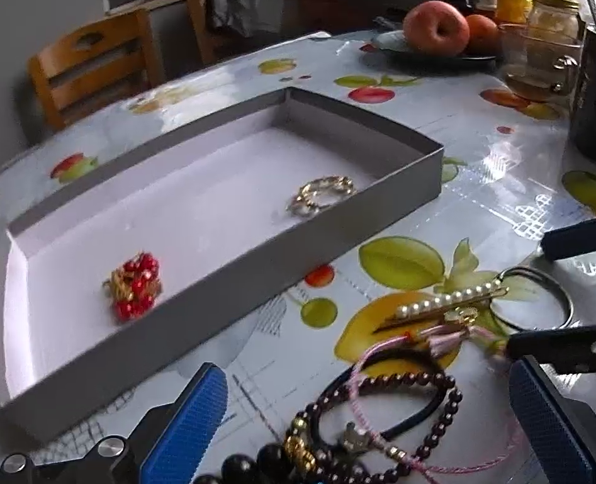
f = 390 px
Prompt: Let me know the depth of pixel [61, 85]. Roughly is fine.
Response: Roughly 39 inches from the viewpoint.

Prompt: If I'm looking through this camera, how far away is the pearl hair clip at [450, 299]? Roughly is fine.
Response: Looks like 7 inches.

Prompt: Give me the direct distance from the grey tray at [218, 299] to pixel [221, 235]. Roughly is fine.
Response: It's about 3 inches.

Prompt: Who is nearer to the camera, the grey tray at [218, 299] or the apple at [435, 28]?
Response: The closer one is the grey tray.

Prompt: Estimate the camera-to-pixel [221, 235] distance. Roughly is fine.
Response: Somewhere near 10 inches.

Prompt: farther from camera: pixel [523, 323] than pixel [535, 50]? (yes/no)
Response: No

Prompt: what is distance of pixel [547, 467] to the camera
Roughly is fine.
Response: Its depth is about 3 inches.

